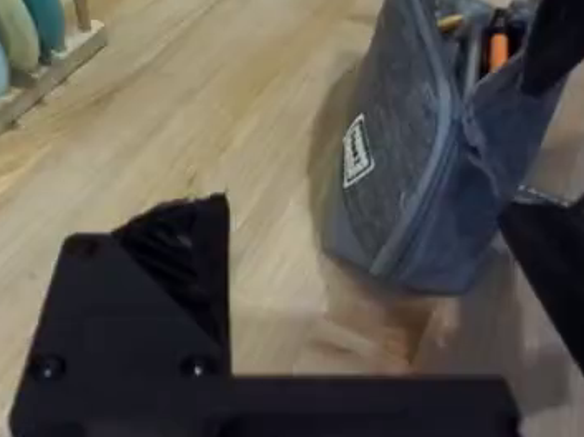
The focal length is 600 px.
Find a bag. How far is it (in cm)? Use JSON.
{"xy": [440, 144], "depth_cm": 25.8}
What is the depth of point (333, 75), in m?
0.41
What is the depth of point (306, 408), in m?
0.09
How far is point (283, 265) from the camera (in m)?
0.31
